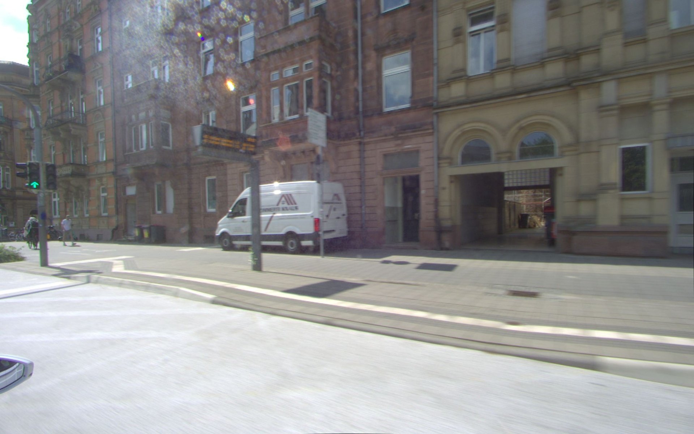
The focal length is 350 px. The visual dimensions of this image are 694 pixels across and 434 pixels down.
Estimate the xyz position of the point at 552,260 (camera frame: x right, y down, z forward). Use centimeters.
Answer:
(555, 97, 960)

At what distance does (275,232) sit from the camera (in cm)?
1313

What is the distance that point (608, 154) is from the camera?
9677 mm

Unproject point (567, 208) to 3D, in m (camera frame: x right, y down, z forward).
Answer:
(6.57, -0.42, 10.59)

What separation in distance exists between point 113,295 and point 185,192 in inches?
566

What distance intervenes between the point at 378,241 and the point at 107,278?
8849 millimetres

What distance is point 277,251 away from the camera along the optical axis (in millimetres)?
13859

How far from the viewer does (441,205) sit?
12.5 m

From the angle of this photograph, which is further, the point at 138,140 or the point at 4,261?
the point at 138,140

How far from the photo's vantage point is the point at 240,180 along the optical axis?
17.9m

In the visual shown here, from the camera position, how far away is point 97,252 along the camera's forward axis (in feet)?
50.1

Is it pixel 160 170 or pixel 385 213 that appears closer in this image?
pixel 385 213

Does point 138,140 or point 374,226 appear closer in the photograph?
point 374,226

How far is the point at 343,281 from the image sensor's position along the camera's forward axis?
7.68m

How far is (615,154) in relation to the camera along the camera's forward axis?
9.60 m

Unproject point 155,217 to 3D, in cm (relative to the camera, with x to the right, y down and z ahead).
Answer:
(-1168, -38, 2158)

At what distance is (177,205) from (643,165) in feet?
70.3

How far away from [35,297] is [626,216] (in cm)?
1389

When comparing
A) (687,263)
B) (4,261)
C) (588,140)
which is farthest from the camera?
(4,261)

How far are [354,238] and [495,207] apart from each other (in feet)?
37.2

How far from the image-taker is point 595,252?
389 inches

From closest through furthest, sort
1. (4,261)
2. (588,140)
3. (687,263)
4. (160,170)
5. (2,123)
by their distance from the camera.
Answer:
(687,263), (588,140), (4,261), (160,170), (2,123)

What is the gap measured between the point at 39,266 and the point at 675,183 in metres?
19.0
